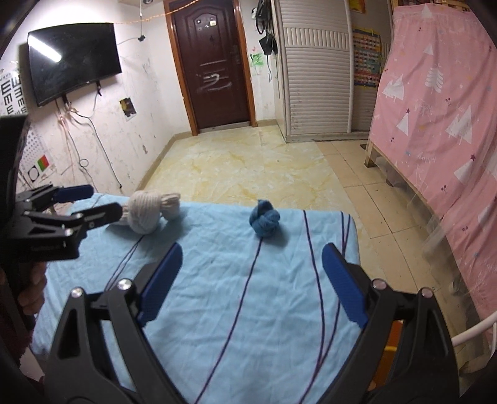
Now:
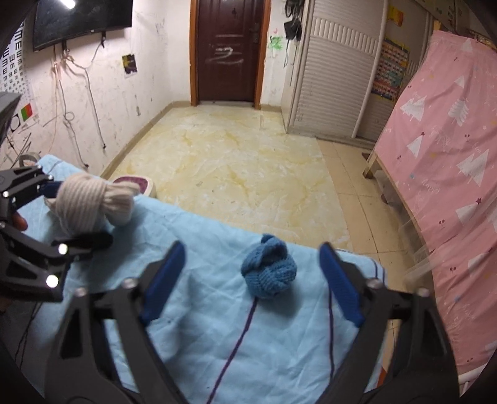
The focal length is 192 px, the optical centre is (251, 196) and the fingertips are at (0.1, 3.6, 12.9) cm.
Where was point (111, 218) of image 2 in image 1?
[167, 213]
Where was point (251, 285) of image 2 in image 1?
[255, 228]
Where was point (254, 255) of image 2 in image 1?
[254, 211]
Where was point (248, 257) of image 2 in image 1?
[251, 213]
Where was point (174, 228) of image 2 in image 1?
[207, 213]
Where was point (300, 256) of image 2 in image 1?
[285, 212]
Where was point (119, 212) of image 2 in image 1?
[173, 208]
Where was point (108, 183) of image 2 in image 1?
[161, 194]
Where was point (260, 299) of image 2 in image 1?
[263, 238]
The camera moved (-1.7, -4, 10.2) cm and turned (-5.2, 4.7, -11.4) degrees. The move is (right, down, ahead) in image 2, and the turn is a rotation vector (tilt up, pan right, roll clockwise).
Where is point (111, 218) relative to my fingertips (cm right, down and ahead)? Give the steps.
Same point in image 1: (167, 213)
Lens distortion: too large to triangulate
Depth by eye ≈ 11.9 cm
Right of the camera ≈ -10.9 cm
Down from the camera ≈ 1.7 cm
Offset = (right, down, depth) − fingertips = (-10.9, 1.7, 11.9) − (0.1, 3.6, 12.9) = (-11.0, -1.9, -1.0) cm
Is that point where the fingertips would close? no
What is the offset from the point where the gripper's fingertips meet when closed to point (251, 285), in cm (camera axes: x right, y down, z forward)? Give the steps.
Same point in image 1: (255, 228)
Lens distortion: small
Without the rotation = (255, 228) rotated by (5.2, -4.7, 11.4) degrees = (235, 209)
Parallax in y = 209 − 285 = -76 px
Pixels from centre = 209 − 196 = 13 px
Depth = (focal length × move down − pixels from centre × move ahead) ÷ parallax = (192 × (-4) − 13 × 10.2) ÷ (-76) = (-768 − 132.6) ÷ (-76) = -900.6 ÷ (-76) = 11.8 cm
Right of the camera ≈ 0.0 cm
Down from the camera ≈ 5.9 cm
Offset = (right, down, depth) − fingertips = (0.0, 5.9, 11.8) − (0.1, 3.6, 12.9) = (-0.1, 2.3, -1.1) cm
Is that point where the fingertips would close? no
